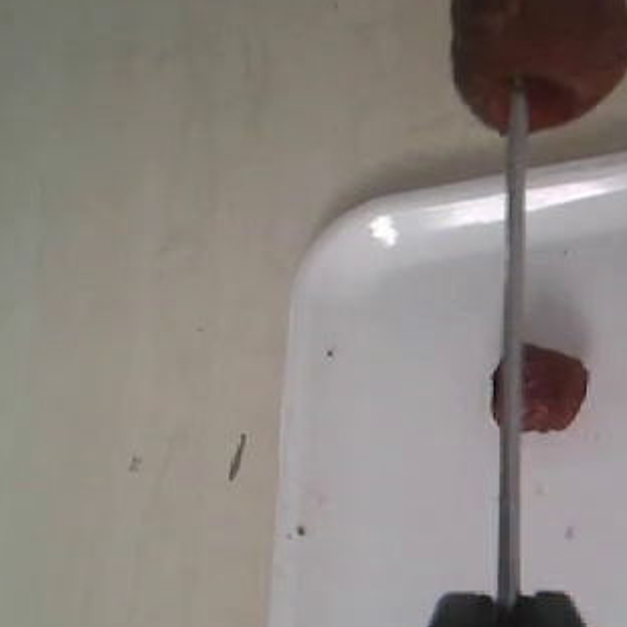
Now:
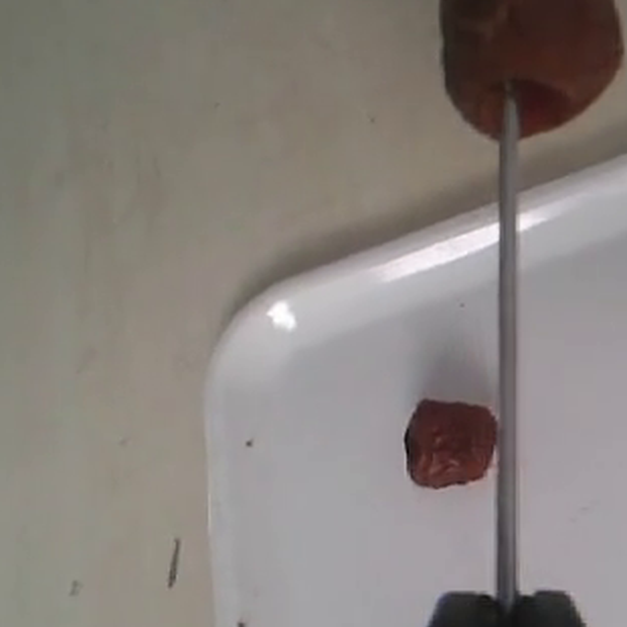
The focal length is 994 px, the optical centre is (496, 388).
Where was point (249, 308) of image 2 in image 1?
[346, 218]
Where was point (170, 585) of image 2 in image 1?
[231, 479]
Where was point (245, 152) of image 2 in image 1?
[360, 61]
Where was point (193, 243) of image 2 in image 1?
[295, 144]
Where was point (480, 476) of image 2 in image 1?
[563, 427]
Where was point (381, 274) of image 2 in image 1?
[484, 207]
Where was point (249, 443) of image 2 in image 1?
[330, 354]
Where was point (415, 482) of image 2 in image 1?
[498, 420]
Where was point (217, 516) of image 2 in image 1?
[290, 420]
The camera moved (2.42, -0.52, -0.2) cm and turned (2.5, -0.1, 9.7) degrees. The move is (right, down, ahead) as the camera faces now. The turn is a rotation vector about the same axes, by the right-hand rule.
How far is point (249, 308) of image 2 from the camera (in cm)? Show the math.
Same point in image 1: (346, 218)
Lens distortion: small
With the camera's turn undone = (346, 218) rotated by (-2.5, 0.1, -9.7) degrees = (326, 289)
Shift in x = 326 - 249 = 77 px
Pixels from centre = 326 - 496 = -170 px
Depth = (focal length × move right - pixels from centre × move ahead) / shift = (994 × 2.42 - (-170) × (-0.2)) / 77 = (2405.48 - 34) / 77 = 2371.48 / 77 = 30.8 cm
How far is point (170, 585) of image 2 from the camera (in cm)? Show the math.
Same point in image 1: (231, 479)
Lens distortion: small
With the camera's turn undone = (231, 479) rotated by (-2.5, 0.1, -9.7) degrees = (254, 566)
Shift in x = 254 - 170 = 84 px
Pixels from centre = 254 - 496 = -242 px
Depth = (focal length × move right - pixels from centre × move ahead) / shift = (994 × 2.42 - (-242) × (-0.2)) / 84 = (2405.48 - 48.4) / 84 = 2357.08 / 84 = 28.1 cm
